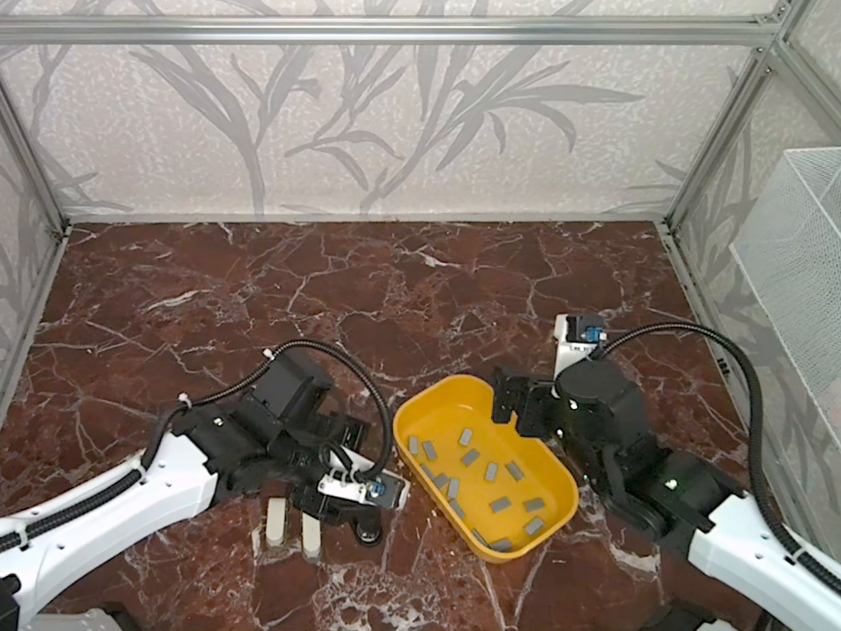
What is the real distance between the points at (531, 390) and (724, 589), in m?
0.241
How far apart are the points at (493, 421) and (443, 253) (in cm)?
48.7
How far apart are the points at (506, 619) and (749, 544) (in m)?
0.382
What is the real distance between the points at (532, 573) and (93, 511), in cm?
59.8
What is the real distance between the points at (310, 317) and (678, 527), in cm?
66.0
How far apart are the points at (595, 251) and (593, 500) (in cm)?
47.7
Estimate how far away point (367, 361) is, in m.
1.046
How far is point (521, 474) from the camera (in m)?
0.919
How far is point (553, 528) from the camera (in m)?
0.808
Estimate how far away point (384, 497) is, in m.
0.646
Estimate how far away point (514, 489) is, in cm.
91.1
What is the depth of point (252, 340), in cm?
106.8
